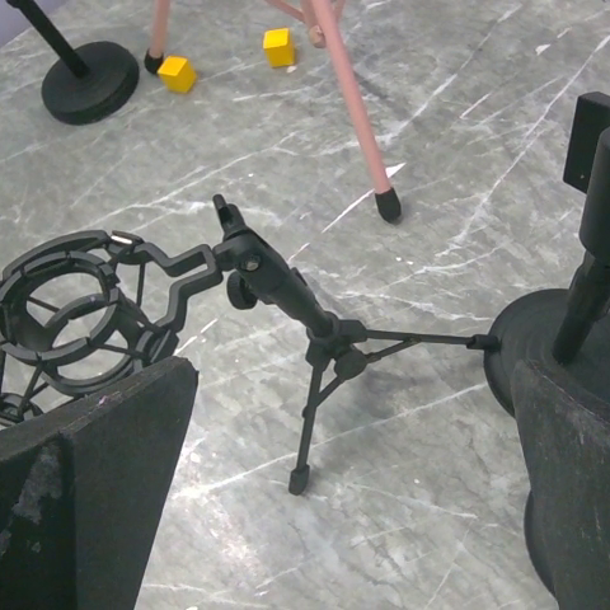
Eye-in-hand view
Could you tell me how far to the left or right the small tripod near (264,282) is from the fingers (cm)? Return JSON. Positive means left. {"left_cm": 4.7}
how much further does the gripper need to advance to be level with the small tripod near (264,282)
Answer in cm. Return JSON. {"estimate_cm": 10.0}
